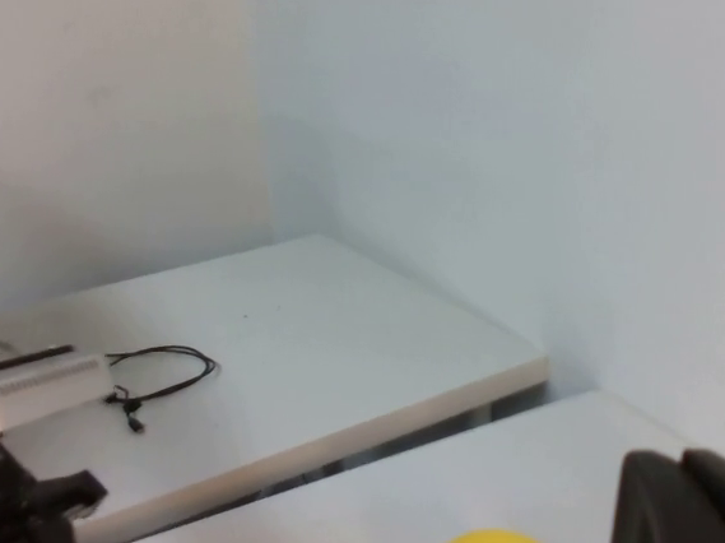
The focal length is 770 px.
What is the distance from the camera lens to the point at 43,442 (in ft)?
2.705

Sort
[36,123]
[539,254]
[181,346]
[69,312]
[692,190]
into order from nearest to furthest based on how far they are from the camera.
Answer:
1. [692,190]
2. [539,254]
3. [181,346]
4. [69,312]
5. [36,123]

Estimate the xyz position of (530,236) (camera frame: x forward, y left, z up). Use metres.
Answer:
(0.902, -0.196, 0.041)

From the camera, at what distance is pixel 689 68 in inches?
25.67

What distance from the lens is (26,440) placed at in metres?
0.833

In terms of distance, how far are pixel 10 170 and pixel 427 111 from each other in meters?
0.783

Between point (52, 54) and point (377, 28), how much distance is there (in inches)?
24.27

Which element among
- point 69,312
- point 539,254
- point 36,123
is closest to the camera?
point 539,254

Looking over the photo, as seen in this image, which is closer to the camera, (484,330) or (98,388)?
(98,388)

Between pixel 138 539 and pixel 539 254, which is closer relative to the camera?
pixel 138 539

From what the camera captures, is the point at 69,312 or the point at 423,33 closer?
the point at 423,33

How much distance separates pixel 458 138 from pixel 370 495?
48.5 centimetres

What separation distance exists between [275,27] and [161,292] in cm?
51.8

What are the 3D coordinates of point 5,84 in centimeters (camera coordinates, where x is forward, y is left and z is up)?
(133.4, 60.3, 31.5)

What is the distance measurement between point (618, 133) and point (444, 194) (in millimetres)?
333

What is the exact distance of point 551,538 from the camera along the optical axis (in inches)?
24.50

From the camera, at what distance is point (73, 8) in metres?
1.346

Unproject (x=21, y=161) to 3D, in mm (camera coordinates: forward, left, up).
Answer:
(1380, 599, 193)

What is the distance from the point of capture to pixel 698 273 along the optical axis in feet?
2.271

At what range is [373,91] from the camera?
1139 mm

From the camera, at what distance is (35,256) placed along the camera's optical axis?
143.0cm

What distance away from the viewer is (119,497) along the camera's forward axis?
72.3 centimetres

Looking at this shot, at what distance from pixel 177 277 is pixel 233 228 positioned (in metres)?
0.307
